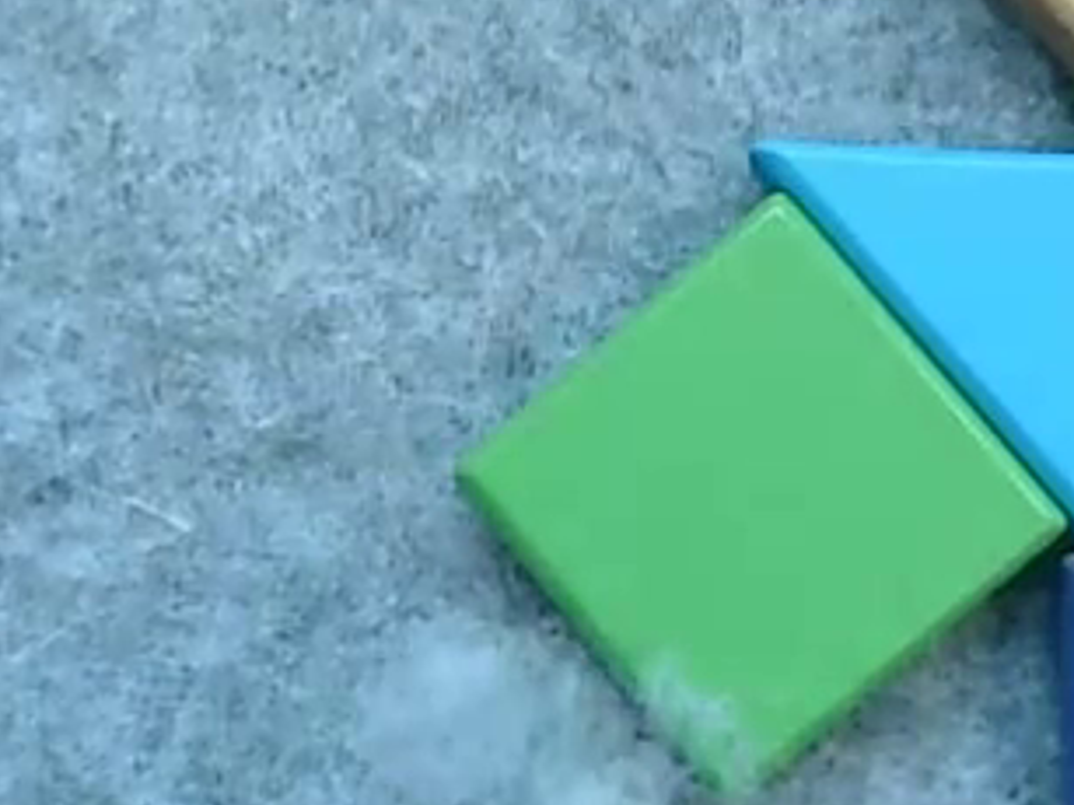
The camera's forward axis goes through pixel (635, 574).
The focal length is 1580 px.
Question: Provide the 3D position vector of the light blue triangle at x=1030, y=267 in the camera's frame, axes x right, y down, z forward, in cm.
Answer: (3.0, -2.4, 12.1)

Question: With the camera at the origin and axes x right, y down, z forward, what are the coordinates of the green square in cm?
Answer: (0.9, -0.6, 12.1)

